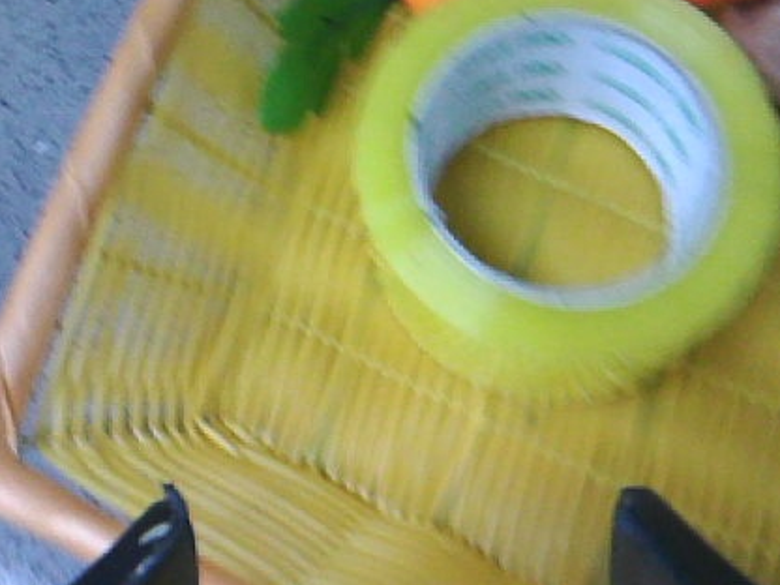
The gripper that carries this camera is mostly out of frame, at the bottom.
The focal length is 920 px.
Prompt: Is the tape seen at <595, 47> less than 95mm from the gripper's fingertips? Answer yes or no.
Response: no

